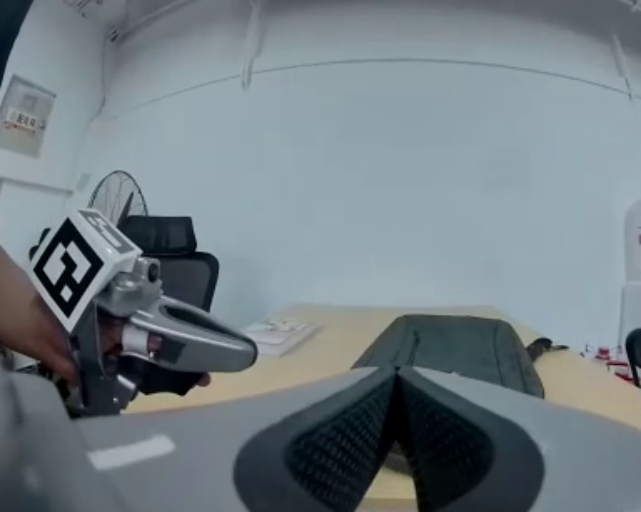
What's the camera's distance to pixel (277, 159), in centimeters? Roughly 133.5 centimeters from the viewpoint.
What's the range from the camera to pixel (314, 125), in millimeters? Estimated at 1268 millimeters.
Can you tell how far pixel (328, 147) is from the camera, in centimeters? Somewhere near 124.2 centimeters.
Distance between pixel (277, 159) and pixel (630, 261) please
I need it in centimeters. It comes to 198.1 centimeters.
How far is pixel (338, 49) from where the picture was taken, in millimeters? That's 1235 millimeters.
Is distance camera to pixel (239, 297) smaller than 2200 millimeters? yes
